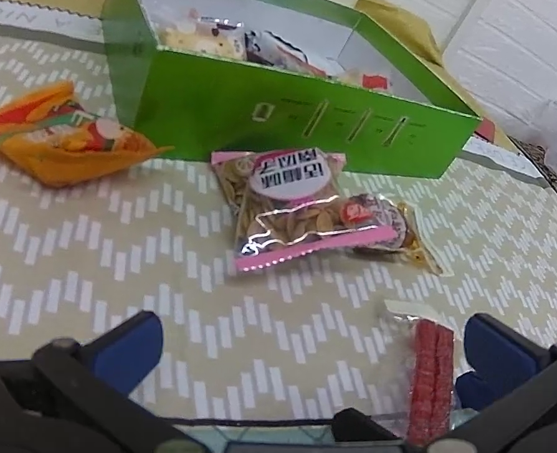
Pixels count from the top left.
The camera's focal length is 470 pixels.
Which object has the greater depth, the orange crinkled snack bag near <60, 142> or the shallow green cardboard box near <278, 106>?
the shallow green cardboard box
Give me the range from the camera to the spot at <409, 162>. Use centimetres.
36.4cm
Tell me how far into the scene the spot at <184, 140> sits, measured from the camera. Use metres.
0.260m
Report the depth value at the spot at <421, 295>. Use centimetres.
27.3cm
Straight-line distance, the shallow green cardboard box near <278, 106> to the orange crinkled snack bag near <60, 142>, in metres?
0.126m
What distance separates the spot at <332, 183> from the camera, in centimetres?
23.3cm
